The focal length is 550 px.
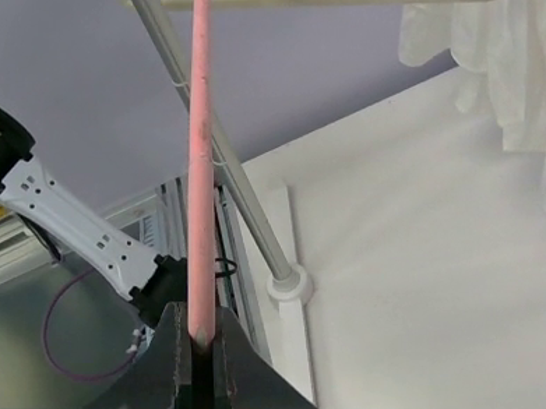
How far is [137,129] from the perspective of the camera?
2.837 feet

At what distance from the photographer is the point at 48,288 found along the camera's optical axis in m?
0.902

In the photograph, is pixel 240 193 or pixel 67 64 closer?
pixel 240 193

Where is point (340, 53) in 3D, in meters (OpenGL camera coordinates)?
(0.098, 0.224, -0.851)

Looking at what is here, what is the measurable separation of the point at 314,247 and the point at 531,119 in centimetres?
33.3

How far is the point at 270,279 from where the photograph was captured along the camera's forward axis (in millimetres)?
706

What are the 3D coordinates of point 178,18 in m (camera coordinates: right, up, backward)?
(-0.129, 0.250, -0.748)

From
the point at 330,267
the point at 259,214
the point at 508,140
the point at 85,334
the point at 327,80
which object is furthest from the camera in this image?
the point at 327,80

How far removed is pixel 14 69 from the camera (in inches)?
29.37

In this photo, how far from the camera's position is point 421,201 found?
74.4 centimetres

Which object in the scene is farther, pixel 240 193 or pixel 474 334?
pixel 474 334

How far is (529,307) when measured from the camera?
0.608m

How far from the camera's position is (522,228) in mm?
671

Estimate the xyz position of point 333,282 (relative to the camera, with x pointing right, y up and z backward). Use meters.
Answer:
(0.076, -0.102, -0.712)

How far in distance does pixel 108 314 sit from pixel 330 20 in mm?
543

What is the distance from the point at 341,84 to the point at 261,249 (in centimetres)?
36.8

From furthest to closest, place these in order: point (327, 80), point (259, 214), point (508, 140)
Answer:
point (327, 80), point (259, 214), point (508, 140)

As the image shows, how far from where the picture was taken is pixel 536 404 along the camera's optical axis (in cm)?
54.7

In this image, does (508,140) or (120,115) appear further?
(120,115)

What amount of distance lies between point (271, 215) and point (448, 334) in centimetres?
29.6

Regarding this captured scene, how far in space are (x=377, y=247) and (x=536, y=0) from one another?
367 millimetres

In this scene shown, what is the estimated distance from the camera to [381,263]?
706 mm

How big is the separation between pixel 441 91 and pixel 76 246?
0.579 meters
